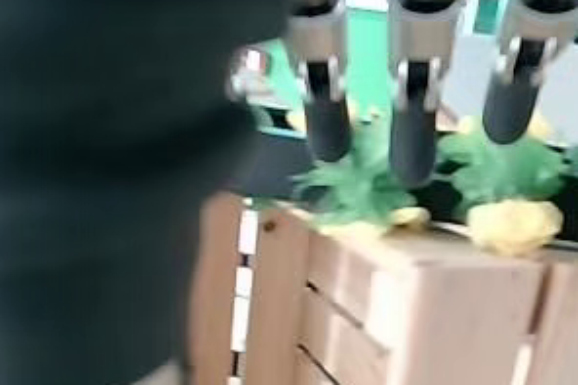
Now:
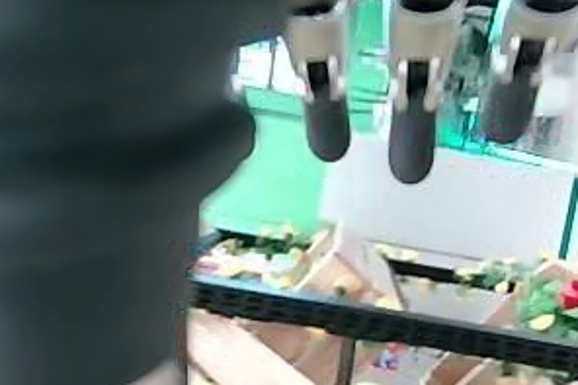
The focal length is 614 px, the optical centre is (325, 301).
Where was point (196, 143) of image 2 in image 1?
on the gripper
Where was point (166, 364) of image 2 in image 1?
on the gripper
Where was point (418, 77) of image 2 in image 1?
on the gripper
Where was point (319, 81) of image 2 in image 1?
on the gripper
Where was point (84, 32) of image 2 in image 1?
on the gripper
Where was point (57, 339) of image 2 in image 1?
on the gripper
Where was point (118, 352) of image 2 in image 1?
on the gripper
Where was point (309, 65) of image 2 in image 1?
on the gripper
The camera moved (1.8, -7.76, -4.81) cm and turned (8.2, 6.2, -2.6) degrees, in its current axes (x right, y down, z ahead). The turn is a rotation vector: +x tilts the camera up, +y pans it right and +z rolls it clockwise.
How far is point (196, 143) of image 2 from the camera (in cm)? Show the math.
In image 1: it moves with the camera, so can't triangulate
Estimated depth ≈ 6.0 cm
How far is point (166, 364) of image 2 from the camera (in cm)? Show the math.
In image 1: it moves with the camera, so can't triangulate
Estimated depth ≈ 7.2 cm
